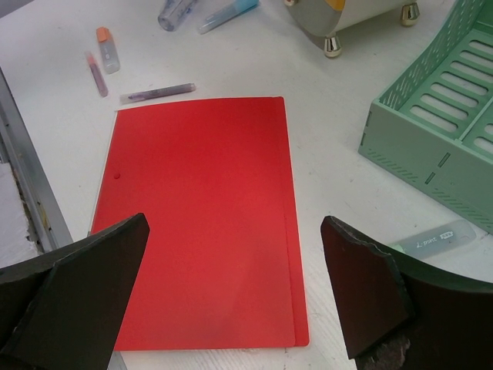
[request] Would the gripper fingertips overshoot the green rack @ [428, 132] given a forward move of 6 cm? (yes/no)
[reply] no
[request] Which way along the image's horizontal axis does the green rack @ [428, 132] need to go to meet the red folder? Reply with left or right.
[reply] left
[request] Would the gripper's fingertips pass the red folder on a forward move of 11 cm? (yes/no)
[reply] no
